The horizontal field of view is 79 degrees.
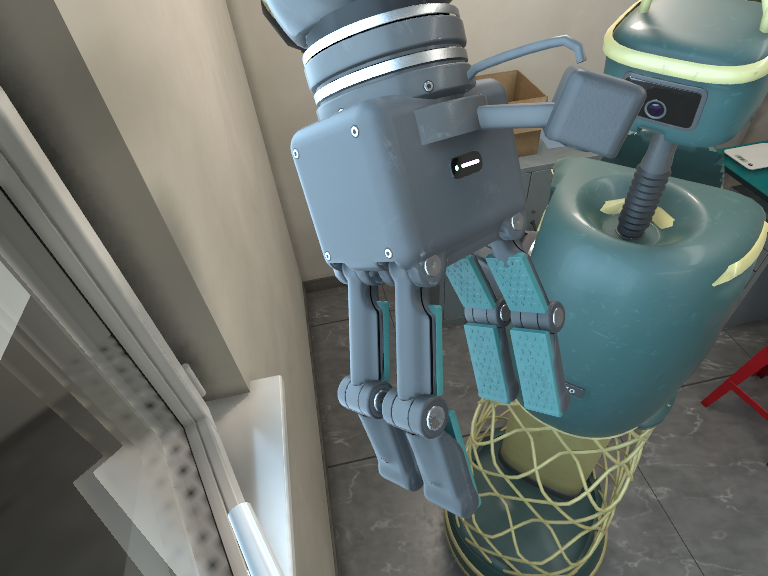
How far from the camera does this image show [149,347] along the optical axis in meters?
0.605

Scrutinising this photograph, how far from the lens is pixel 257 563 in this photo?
10.80 inches

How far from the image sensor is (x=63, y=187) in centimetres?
48.1

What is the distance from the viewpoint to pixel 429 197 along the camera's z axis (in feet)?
0.536

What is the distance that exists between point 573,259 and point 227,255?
62.8 cm

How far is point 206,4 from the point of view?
1.241 meters

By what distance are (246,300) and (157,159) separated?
1.457 ft

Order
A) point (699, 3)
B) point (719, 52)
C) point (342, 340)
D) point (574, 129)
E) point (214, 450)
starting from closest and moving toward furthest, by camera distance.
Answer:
1. point (574, 129)
2. point (719, 52)
3. point (699, 3)
4. point (214, 450)
5. point (342, 340)

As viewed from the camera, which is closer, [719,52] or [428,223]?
[428,223]

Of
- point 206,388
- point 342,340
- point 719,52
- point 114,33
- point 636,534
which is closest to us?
point 719,52

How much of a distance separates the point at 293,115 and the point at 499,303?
1958mm

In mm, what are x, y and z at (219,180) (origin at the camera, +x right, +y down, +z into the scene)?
(-343, -224, 975)

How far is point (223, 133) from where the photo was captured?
3.691 ft

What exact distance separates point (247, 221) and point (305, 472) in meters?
0.750

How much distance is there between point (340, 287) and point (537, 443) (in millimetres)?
1540

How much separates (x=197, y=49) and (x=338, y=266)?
1.032 metres

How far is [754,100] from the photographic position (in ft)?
1.589

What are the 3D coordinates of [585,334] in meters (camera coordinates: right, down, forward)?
(0.311, 0.072, 0.721)

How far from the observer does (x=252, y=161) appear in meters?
1.551

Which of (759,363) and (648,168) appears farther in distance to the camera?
(759,363)

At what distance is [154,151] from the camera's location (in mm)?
609

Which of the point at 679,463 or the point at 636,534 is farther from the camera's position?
the point at 679,463

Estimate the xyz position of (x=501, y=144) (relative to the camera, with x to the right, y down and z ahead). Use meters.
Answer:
(0.048, -0.058, 0.190)
